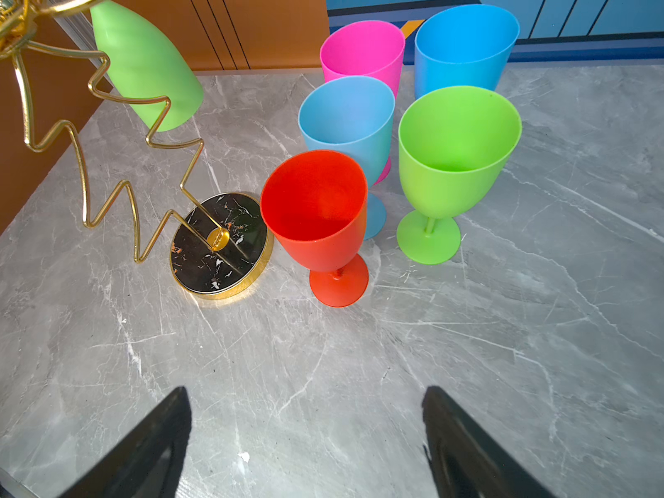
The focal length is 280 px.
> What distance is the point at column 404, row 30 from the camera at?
48.4 cm
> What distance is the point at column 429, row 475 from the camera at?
27.1 cm
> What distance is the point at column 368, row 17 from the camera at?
48.2 cm
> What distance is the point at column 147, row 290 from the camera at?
39.5 cm
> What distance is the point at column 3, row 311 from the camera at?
42.1 cm
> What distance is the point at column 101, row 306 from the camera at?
39.6 cm
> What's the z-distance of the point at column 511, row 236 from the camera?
35.1 cm
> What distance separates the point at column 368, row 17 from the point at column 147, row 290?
55.7 cm
